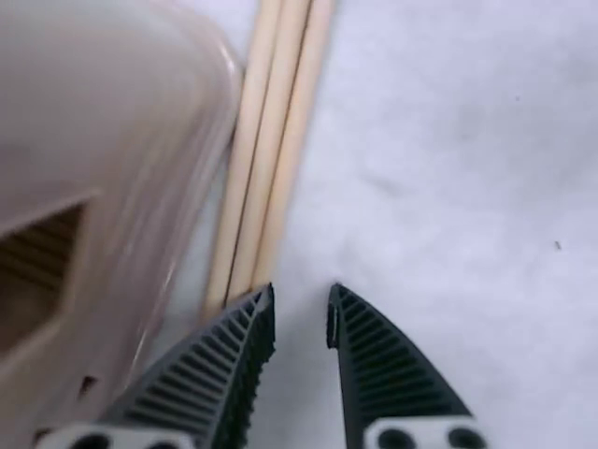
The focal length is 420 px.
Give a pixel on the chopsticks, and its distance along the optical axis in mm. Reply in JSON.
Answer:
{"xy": [276, 140], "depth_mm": 112}

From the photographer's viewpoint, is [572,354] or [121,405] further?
[572,354]

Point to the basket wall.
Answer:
(104, 187)

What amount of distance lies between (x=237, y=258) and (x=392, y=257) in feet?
0.15

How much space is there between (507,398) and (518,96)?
3.56 inches

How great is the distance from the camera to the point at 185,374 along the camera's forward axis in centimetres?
9.3

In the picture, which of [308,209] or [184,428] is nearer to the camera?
[184,428]

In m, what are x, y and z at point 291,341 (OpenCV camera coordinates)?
(0.000, 0.038, 0.131)

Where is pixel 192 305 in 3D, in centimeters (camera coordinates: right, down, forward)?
(-3.2, 2.8, 13.8)

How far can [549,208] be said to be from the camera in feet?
0.36

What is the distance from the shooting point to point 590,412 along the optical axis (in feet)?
0.43

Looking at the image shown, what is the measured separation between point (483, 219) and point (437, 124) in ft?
0.09

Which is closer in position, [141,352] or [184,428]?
[184,428]

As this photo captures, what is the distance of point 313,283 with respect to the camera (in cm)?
12.4

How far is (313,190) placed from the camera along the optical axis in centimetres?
11.5

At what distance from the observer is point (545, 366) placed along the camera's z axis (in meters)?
0.13

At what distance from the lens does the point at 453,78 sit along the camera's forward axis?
0.336ft

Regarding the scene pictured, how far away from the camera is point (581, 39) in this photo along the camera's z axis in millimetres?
97

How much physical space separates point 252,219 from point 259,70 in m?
0.04
